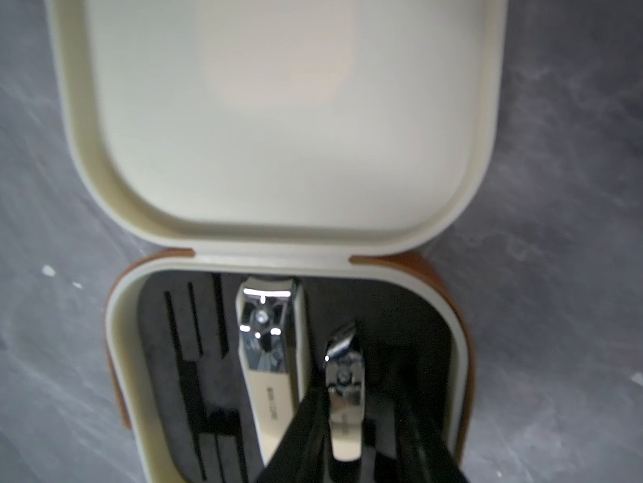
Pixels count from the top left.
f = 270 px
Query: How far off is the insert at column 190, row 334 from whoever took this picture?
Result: 0.090 metres
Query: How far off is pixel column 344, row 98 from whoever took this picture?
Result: 0.070 metres
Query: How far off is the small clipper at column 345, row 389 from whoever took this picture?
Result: 0.085 metres
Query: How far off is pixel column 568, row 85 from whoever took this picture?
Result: 0.064 metres
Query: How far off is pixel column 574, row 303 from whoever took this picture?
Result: 0.079 metres
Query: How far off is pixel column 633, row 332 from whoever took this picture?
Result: 0.078 metres
